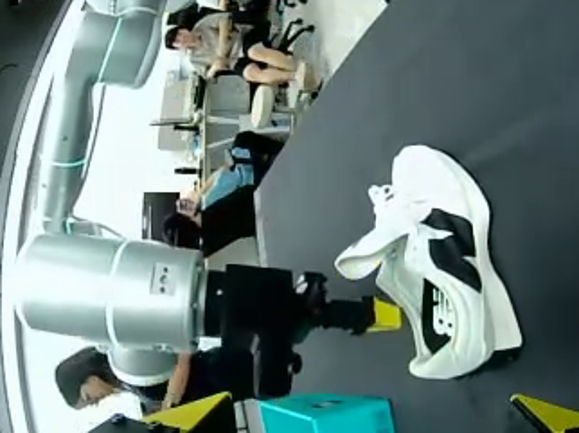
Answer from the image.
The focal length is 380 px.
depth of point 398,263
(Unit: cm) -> Its depth is about 39.2 centimetres.
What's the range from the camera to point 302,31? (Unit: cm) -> It's about 297.7 centimetres away.
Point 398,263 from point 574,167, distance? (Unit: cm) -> Looks like 21.1 centimetres.
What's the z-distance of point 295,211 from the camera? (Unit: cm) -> 97.3 centimetres, roughly.
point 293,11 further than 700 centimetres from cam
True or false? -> false
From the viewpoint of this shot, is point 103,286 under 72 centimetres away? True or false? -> true
